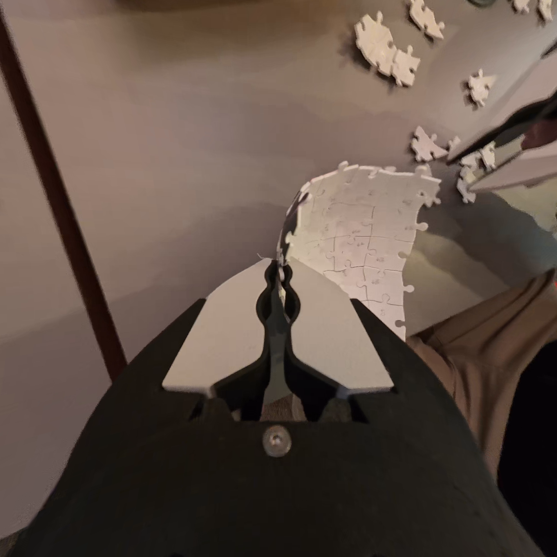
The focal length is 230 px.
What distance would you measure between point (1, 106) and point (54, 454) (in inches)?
8.14

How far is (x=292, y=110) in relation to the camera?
0.596 feet

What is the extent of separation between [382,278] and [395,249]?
2.3 cm

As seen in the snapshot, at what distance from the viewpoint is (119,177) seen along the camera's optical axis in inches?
5.70

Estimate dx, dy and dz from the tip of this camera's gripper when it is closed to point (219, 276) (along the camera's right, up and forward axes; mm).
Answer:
(-42, -9, 22)

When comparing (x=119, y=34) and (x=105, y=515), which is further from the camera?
(x=119, y=34)

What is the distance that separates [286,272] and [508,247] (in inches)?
12.16

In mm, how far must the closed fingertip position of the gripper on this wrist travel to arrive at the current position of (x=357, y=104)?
166

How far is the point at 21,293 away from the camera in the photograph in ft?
0.45

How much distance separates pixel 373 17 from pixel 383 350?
28.9 centimetres

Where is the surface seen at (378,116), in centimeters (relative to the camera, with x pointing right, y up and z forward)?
(8.9, 14.5, 20.8)

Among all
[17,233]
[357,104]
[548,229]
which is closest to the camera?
[17,233]

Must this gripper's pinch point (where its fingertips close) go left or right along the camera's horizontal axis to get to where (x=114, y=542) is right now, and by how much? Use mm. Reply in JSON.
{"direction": "left", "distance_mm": 26}

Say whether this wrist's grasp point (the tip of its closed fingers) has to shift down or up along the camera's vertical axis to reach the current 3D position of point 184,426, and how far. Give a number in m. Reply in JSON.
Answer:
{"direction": "down", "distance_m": 0.043}

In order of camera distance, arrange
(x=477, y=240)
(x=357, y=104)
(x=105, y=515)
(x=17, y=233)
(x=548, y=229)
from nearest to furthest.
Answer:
(x=105, y=515)
(x=17, y=233)
(x=357, y=104)
(x=477, y=240)
(x=548, y=229)

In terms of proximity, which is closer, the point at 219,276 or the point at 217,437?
the point at 217,437

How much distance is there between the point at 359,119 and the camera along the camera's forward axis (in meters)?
0.20

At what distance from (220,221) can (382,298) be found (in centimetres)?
13.2

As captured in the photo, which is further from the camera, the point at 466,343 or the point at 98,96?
the point at 466,343

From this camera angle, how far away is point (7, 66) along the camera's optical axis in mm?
134

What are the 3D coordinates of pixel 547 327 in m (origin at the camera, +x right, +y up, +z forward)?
(0.371, -0.068, 0.322)

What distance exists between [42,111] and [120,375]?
6.47 inches

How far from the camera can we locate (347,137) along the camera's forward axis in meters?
0.20

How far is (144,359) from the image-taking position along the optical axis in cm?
7.0

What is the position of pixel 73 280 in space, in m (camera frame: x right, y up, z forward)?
(-0.127, -0.001, 0.145)

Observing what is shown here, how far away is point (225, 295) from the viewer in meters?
0.10

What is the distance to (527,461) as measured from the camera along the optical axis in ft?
0.79
